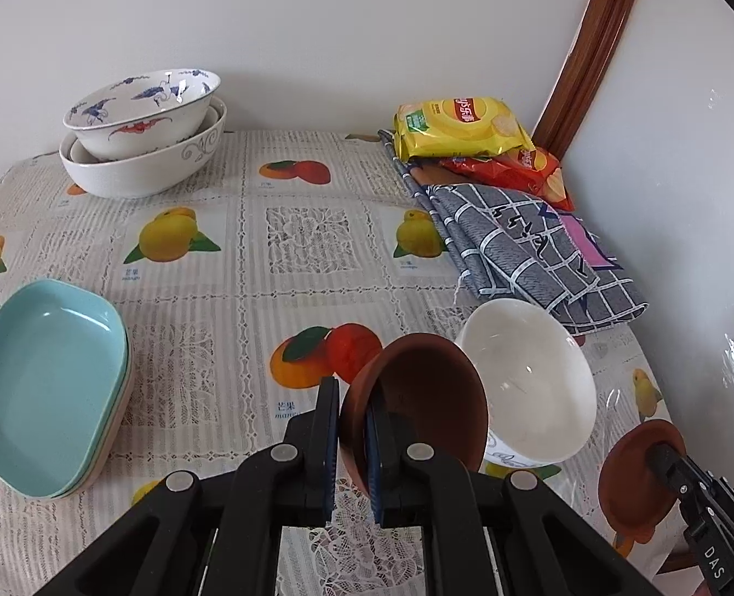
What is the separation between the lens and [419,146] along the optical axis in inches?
15.66

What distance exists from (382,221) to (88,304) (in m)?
0.277

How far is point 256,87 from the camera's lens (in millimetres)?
385

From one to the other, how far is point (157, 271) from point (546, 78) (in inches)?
27.48

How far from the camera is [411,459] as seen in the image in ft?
0.241

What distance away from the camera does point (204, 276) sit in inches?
9.92

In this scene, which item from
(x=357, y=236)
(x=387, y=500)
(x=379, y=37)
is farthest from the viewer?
(x=379, y=37)

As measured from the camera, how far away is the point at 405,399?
5.27 inches

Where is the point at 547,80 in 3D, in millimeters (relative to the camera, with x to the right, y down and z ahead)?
(355, -418, 482)

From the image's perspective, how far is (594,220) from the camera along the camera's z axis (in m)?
0.526

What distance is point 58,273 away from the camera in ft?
0.681

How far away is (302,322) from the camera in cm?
25.1

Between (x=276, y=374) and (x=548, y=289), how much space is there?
222 millimetres

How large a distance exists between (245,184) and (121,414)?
0.264 metres

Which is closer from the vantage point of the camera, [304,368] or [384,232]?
[304,368]

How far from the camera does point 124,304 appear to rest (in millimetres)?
216

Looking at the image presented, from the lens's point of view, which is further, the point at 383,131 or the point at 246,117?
the point at 383,131

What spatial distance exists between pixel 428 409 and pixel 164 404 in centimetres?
16.7

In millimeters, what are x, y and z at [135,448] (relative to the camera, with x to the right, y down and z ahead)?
(-145, 95, 160)

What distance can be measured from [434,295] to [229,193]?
228 mm

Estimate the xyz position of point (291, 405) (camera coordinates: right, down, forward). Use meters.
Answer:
(-0.049, 0.071, 0.210)

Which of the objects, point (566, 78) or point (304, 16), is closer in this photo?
point (304, 16)

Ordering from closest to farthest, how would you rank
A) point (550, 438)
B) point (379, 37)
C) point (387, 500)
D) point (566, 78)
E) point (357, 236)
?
1. point (387, 500)
2. point (550, 438)
3. point (357, 236)
4. point (379, 37)
5. point (566, 78)
